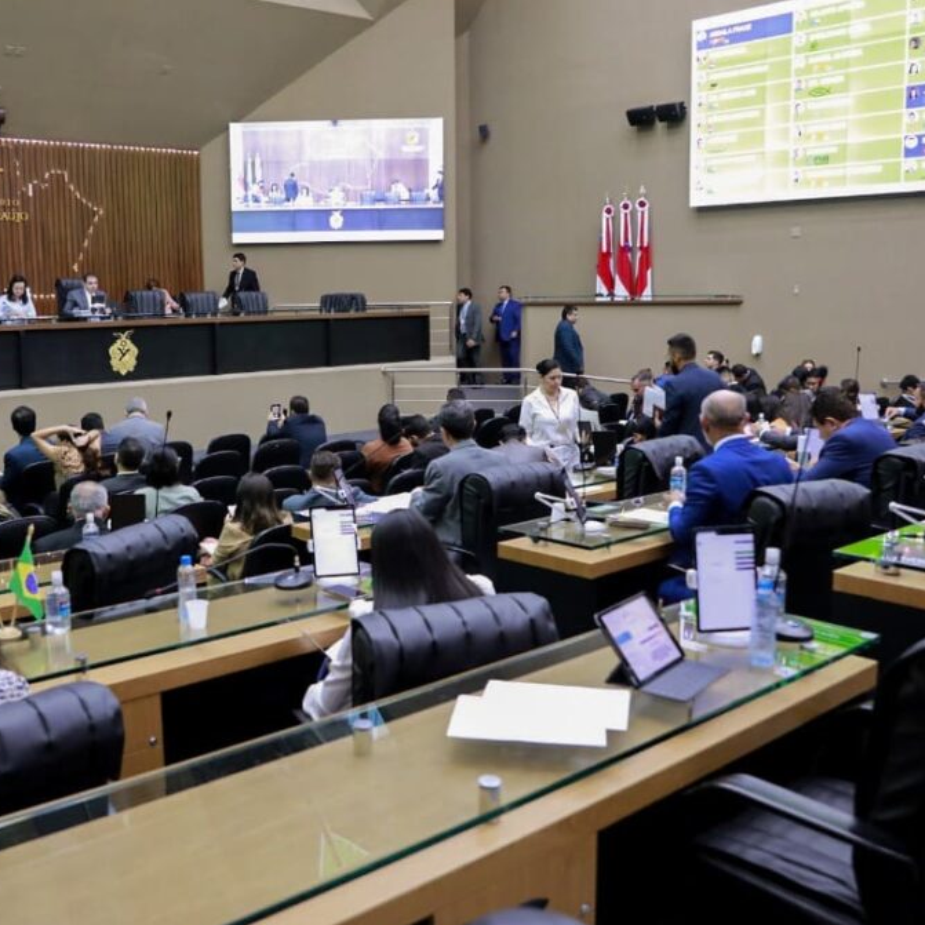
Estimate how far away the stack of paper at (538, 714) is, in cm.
210.7
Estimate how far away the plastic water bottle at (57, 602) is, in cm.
314.1
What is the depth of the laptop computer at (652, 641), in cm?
226.4
